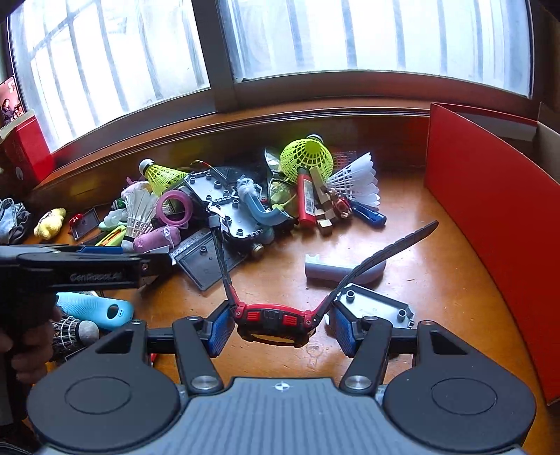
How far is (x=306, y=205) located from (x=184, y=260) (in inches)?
5.59

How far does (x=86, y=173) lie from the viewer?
39.9cm

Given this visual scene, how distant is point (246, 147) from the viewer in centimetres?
36.3

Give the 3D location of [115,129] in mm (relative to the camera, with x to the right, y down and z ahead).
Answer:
(-388, -268, 473)

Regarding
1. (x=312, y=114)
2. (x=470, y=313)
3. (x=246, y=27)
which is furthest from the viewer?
(x=246, y=27)

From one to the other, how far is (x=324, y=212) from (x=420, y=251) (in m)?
0.11

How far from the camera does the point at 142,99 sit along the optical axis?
527mm

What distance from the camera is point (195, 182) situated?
1.020 feet

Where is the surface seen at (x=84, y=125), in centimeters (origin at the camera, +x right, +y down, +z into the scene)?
(-59.7, -35.8, 55.8)

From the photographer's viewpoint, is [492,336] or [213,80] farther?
[213,80]

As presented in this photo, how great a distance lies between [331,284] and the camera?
0.23 meters

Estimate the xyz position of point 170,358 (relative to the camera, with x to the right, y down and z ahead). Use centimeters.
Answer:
(-9.2, 9.3, 18.5)

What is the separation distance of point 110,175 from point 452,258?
0.55 m

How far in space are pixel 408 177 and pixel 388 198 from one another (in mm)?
71

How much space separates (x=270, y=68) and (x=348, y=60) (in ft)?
0.57

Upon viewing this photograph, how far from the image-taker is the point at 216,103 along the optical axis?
0.41 m

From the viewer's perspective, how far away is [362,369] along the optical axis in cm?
6.3

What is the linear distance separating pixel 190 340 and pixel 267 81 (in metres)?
0.44

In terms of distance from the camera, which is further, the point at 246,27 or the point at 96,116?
the point at 96,116

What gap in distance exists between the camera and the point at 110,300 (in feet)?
0.74

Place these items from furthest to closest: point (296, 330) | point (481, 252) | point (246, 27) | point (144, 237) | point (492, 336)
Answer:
point (246, 27) > point (144, 237) > point (481, 252) > point (492, 336) > point (296, 330)

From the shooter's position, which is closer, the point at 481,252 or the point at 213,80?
the point at 481,252

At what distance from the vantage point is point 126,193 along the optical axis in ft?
1.14
